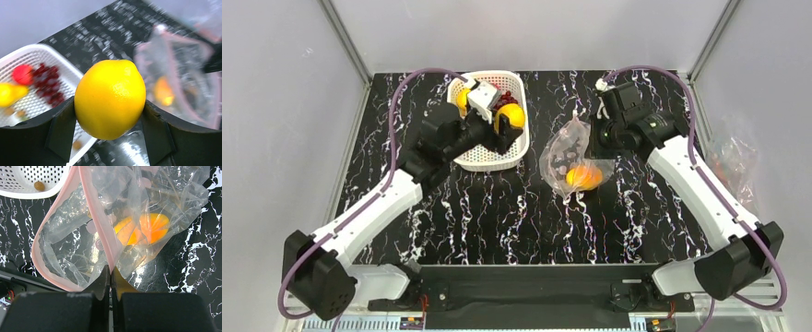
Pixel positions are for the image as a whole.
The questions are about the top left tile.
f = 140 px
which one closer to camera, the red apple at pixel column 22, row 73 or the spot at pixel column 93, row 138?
spot at pixel column 93, row 138
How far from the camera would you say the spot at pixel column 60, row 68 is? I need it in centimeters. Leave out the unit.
44
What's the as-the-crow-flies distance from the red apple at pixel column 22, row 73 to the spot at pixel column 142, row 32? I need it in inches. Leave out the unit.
19
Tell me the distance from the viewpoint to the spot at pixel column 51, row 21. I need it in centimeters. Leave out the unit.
53
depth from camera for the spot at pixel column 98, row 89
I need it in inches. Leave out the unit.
4
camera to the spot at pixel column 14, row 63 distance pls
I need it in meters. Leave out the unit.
0.42
